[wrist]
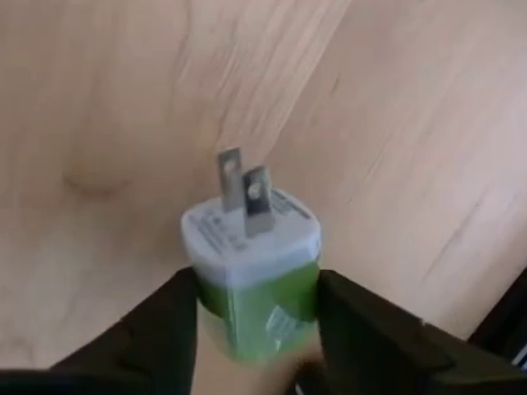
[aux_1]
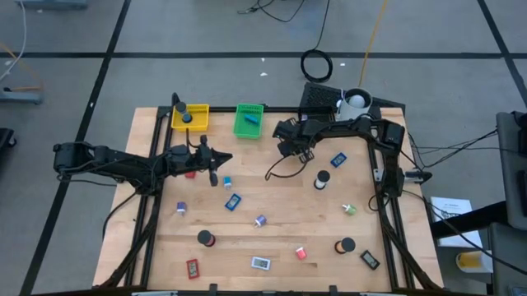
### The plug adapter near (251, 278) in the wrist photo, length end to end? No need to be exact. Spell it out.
two inches

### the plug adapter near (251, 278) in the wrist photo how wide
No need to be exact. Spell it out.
one inch

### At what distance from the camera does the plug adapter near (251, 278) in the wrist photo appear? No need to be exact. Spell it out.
three inches

